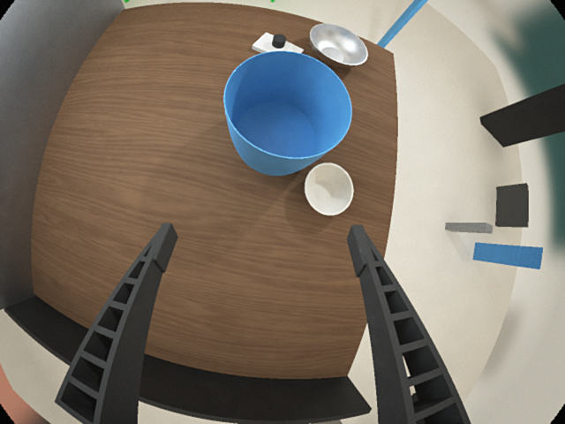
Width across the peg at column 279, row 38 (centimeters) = 3.6
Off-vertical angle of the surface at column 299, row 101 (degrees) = 6
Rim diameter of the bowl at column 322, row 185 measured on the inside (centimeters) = 10.2
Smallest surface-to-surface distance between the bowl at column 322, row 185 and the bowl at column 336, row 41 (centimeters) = 27.5
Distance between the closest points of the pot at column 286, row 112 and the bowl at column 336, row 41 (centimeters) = 14.7
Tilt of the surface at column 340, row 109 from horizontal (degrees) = 90
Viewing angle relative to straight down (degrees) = 10
